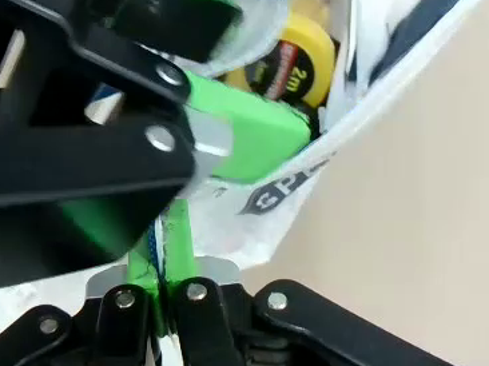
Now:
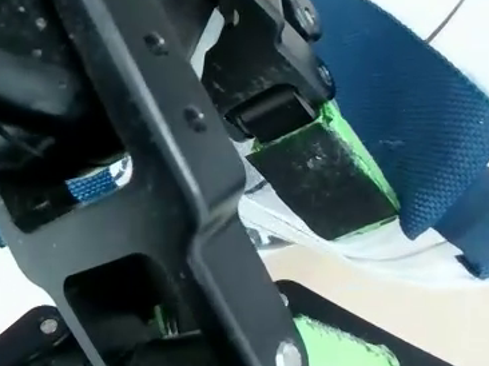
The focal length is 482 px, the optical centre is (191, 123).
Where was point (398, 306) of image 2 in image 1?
[392, 290]
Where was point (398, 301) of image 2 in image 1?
[391, 285]
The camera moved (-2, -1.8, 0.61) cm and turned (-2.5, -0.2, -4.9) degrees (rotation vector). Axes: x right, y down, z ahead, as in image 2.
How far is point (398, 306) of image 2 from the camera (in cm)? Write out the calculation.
Same point in image 1: (392, 290)
Lens distortion: too large to triangulate
Depth by eye ~ 38.3 cm
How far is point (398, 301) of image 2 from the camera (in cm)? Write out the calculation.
Same point in image 1: (391, 285)
Lens distortion: too large to triangulate
Depth by eye ~ 38.2 cm
